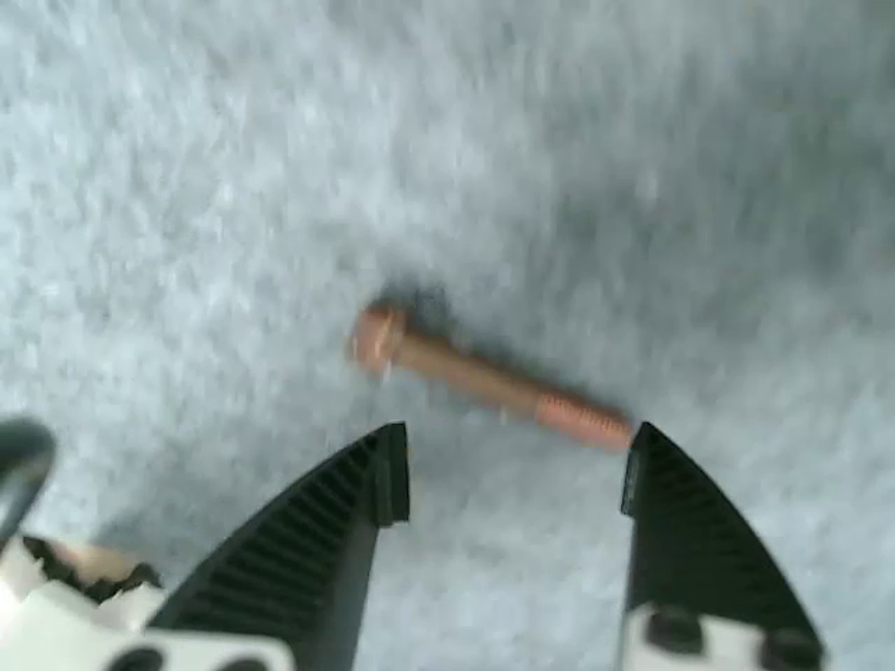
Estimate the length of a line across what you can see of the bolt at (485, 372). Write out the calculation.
Physical size ≈ 7.5 cm
Opposite edges: (353, 328), (630, 421)
Apparent size = √((630 − 353)² + (421 − 328)²) = 292 px
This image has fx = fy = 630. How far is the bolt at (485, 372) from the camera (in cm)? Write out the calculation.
Distance = focal length × physical size / apparent size = 630 × 7.5 / 292 = 16.2 cm
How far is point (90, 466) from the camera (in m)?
0.200
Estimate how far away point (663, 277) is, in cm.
14.1
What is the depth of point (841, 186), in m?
0.126
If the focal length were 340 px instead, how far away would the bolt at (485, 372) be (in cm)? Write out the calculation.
Distance = focal length × physical size / apparent size = 340 × 7.5 / 292 = 8.7 cm
